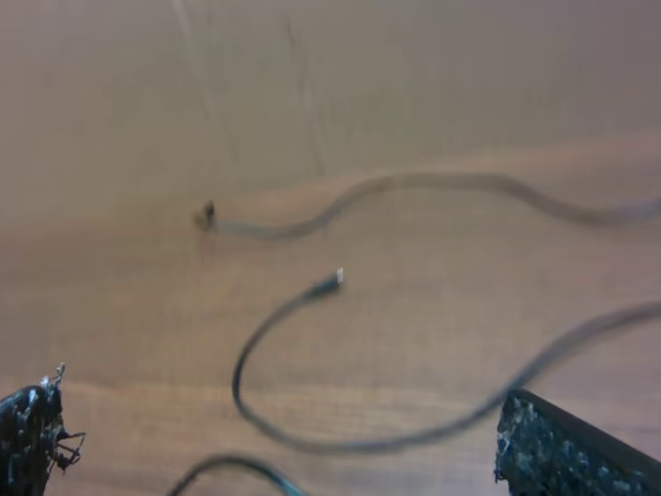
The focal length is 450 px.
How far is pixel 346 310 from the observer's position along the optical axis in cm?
37.9

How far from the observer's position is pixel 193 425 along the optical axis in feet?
1.01

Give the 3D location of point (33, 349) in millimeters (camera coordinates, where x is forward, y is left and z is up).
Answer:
(426, 303, -104)

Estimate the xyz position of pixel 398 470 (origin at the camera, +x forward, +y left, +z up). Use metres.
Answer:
(0.254, -0.037, -0.124)

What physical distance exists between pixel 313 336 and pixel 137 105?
47.6 cm

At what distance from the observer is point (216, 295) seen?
1.437 feet

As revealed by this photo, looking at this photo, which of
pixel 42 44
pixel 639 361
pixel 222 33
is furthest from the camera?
pixel 42 44

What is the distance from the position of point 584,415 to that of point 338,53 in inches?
17.95

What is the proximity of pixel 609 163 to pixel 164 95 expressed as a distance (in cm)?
55.4

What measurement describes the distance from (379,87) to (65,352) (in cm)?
46.2

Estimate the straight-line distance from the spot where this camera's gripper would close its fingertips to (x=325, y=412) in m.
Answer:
0.21

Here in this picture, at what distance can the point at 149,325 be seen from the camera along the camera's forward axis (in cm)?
41.9

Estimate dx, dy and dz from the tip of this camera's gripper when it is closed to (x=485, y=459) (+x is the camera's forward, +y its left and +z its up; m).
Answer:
(0.156, -0.093, -0.080)

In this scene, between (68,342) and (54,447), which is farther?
(68,342)

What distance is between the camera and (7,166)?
2.422ft

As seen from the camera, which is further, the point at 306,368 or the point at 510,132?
the point at 510,132

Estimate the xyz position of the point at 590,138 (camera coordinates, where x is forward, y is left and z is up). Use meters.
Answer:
(0.549, -0.299, 0.127)

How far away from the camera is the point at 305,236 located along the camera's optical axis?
50.1cm

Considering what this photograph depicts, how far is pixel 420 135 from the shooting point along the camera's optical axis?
583mm

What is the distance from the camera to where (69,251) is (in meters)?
0.62

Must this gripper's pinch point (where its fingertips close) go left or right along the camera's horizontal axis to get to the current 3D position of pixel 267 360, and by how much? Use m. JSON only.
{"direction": "left", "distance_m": 0.040}

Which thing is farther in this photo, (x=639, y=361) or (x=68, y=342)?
(x=68, y=342)

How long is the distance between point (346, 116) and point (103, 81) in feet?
1.18

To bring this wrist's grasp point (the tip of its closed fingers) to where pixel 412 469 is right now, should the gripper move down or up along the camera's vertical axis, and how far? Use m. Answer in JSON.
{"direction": "down", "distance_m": 0.088}

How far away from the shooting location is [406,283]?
0.39 m

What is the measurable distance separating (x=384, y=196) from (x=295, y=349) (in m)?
0.25

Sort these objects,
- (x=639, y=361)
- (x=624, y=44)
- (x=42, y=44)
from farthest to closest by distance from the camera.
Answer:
1. (x=42, y=44)
2. (x=624, y=44)
3. (x=639, y=361)
